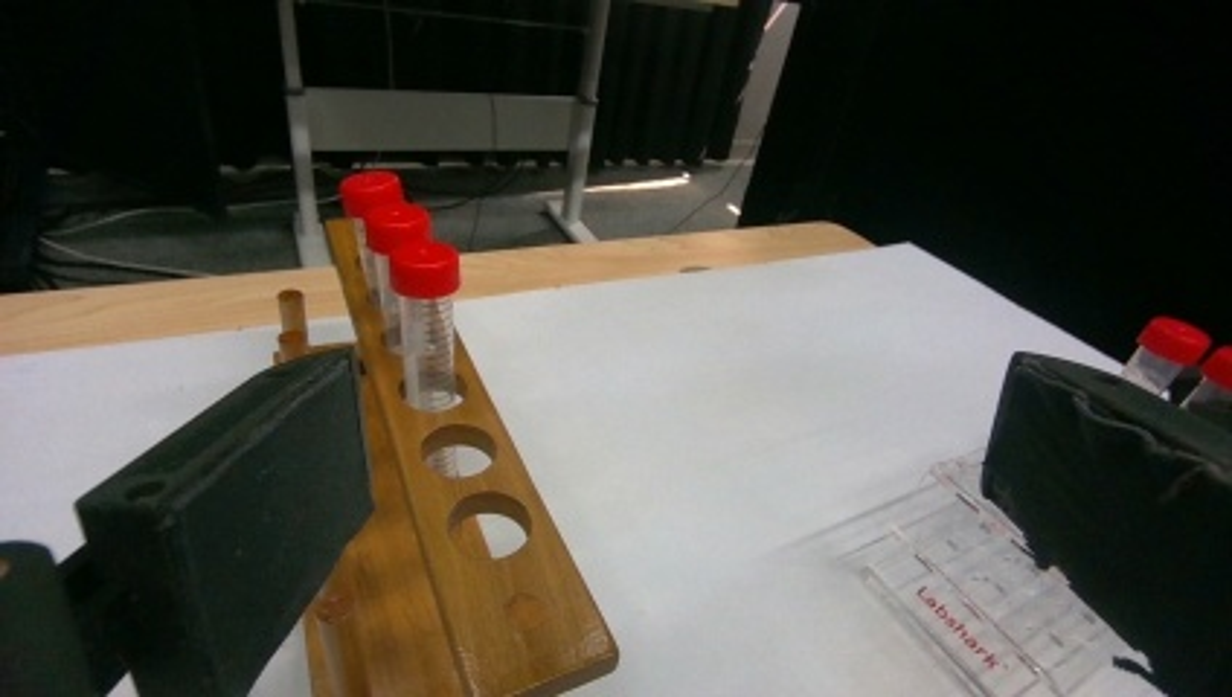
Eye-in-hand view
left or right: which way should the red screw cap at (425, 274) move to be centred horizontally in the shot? right
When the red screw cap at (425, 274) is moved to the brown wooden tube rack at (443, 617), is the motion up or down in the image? down
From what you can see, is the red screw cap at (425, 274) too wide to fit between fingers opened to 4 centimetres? nope
